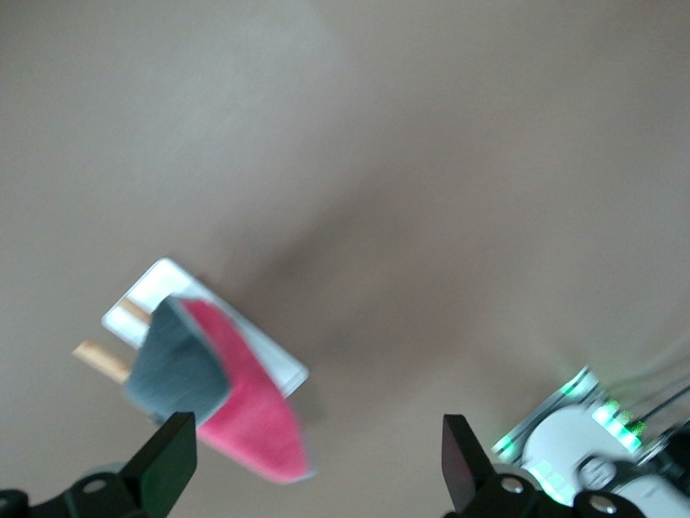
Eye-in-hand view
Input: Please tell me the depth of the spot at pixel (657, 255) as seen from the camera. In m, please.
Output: The range from the camera to the spot at pixel (657, 255) is 0.635 meters.
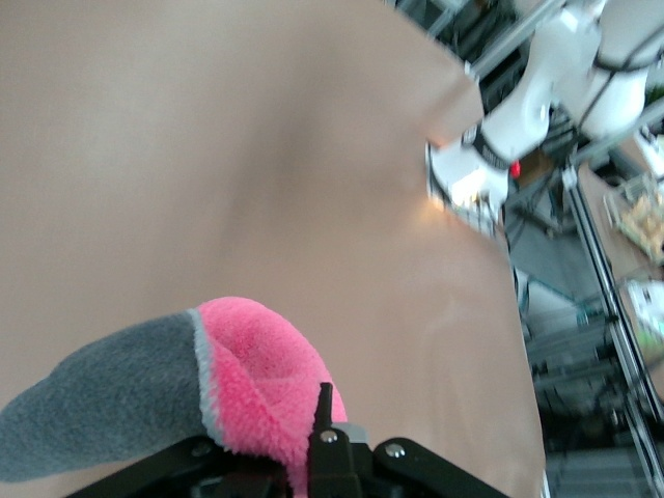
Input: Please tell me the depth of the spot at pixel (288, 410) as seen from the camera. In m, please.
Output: The range from the camera to the spot at pixel (288, 410) is 0.127 meters.
